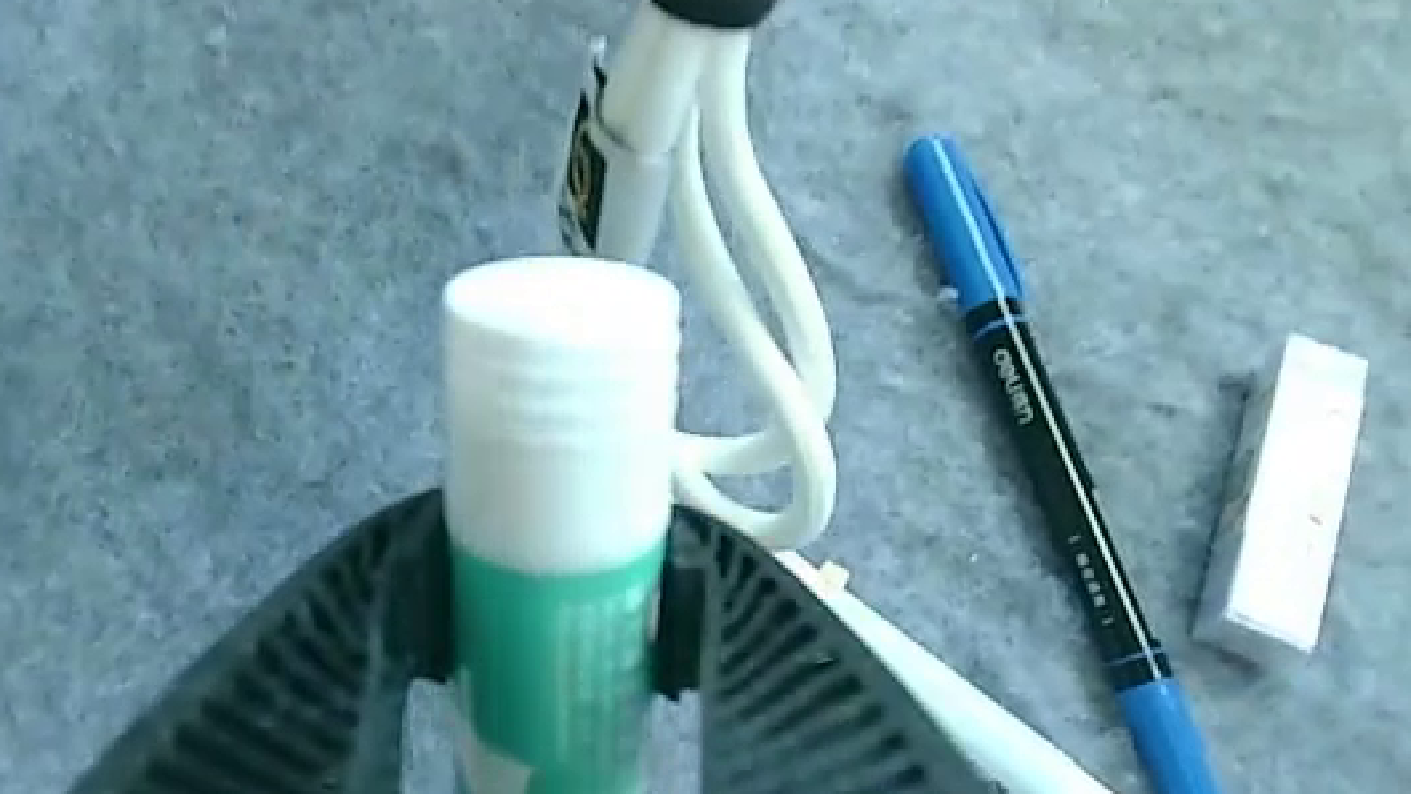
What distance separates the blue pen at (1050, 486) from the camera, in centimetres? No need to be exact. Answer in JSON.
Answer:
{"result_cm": 22}
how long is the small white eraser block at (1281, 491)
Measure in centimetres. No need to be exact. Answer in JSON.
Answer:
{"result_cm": 6}
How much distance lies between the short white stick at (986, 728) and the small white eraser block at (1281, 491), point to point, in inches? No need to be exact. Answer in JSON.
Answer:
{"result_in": 3}
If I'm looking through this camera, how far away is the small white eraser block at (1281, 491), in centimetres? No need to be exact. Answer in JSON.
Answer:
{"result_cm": 21}
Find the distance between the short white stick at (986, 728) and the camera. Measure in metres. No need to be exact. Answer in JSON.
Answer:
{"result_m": 0.20}
